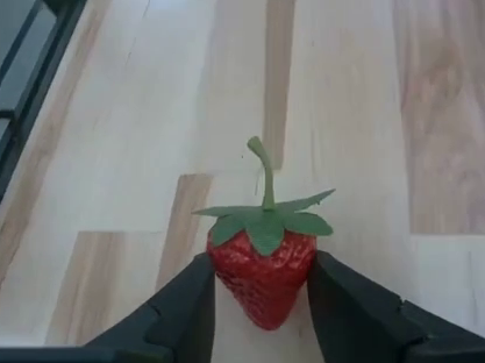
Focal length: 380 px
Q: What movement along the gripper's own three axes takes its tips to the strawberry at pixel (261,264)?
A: Left by 0 cm, up by 1 cm and back by 1 cm
